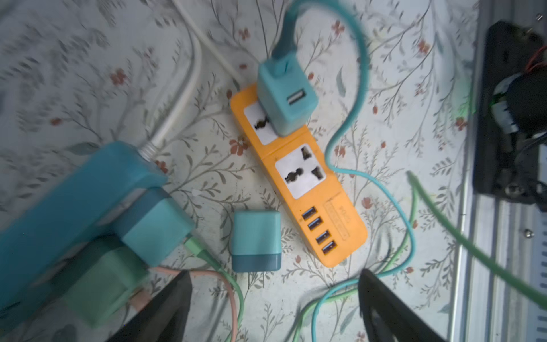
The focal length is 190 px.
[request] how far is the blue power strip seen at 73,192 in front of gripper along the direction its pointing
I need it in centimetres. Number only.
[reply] 4
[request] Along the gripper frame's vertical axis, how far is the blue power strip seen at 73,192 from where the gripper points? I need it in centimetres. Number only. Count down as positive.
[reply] -2
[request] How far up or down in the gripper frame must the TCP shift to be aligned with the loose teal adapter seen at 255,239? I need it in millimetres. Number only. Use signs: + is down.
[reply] 29
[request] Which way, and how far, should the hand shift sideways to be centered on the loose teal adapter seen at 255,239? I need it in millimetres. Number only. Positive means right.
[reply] -14
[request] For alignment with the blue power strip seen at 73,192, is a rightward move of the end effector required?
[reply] no
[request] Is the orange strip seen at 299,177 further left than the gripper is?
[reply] no
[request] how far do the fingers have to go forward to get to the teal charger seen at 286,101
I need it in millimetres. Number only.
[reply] 60
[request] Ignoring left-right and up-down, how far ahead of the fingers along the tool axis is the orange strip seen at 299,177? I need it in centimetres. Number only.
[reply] 8
